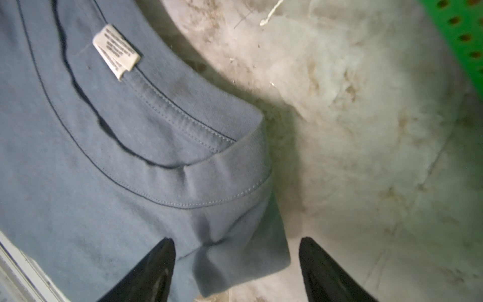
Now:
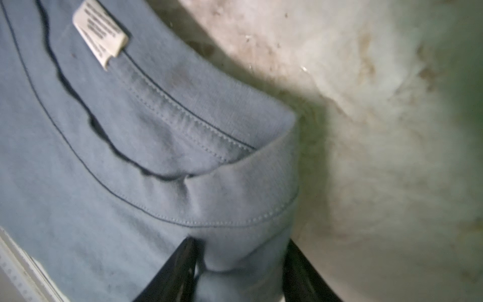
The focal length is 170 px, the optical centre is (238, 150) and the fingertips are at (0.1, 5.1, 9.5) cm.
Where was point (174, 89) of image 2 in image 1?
[176, 97]
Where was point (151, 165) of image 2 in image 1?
[155, 157]
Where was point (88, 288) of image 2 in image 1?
[84, 279]
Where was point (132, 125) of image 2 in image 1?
[140, 125]
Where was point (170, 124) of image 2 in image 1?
[172, 124]
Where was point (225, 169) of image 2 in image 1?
[216, 157]
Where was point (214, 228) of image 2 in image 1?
[207, 207]
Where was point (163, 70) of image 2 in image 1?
[168, 82]
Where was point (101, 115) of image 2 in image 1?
[109, 117]
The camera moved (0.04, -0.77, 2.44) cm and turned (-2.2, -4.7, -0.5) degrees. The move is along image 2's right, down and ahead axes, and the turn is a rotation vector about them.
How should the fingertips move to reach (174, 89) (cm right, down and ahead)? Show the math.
Same point in image 1: (176, 97)
Lens distortion: small
Without the rotation = (176, 97) rotated by (2.2, 4.7, 0.5) degrees = (191, 91)
Parallax in x = 191 - 174 = 17 px
Pixels from centre = 191 - 238 = -47 px
Depth = (focal length · move right - pixels from centre · move ahead) / parallax = (170 · 0.04 - (-47) · 2.44) / 17 = (6.8 - (-114.68)) / 17 = 121.48 / 17 = 7.1 cm
Right of the camera ≈ -2.7 cm
Down from the camera ≈ -2.4 cm
Offset = (right, down, depth) - fingertips = (-2.7, -2.4, 7.1) - (0.1, 5.1, 9.5) = (-2.8, -7.5, -2.4) cm
Between the fingers? no
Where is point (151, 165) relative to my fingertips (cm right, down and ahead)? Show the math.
Same point in image 1: (155, 157)
Lens distortion: small
Without the rotation = (155, 157) rotated by (2.2, 4.7, 0.5) degrees = (172, 150)
Parallax in x = 172 - 151 = 21 px
Pixels from centre = 172 - 238 = -66 px
Depth = (focal length · move right - pixels from centre · move ahead) / parallax = (170 · 0.04 - (-66) · 2.44) / 21 = (6.8 - (-161.04)) / 21 = 167.84 / 21 = 8.0 cm
Right of the camera = (x - centre x) · depth / focal length = (151 - 238) · 8.0 / 170 = -4.1 cm
Down from the camera = (y - centre y) · depth / focal length = (165 - 150) · 8.0 / 170 = 0.7 cm
Offset = (right, down, depth) - fingertips = (-4.1, 0.7, 8.0) - (0.1, 5.1, 9.5) = (-4.2, -4.4, -1.5) cm
Between the fingers? no
